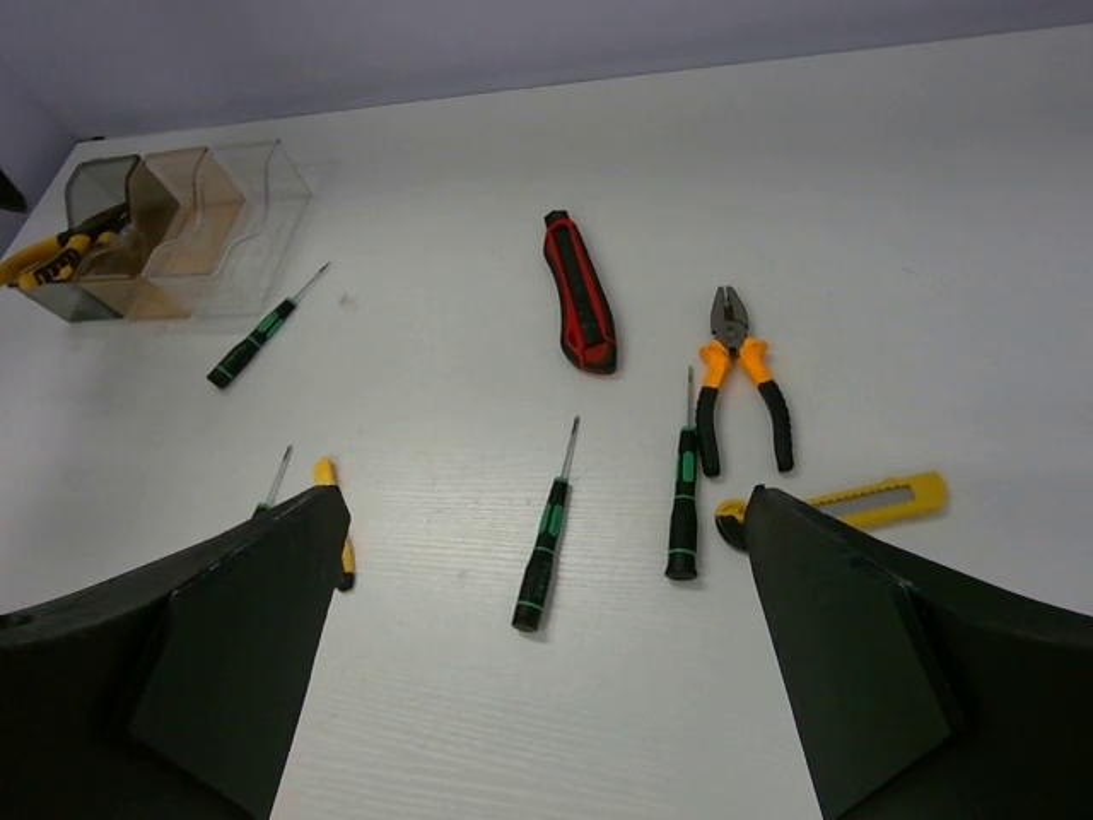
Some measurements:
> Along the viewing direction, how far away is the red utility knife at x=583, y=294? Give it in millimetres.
487
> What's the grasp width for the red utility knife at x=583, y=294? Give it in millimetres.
32
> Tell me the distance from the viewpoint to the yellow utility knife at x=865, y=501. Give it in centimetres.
38.0
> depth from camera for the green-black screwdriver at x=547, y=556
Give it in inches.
16.1
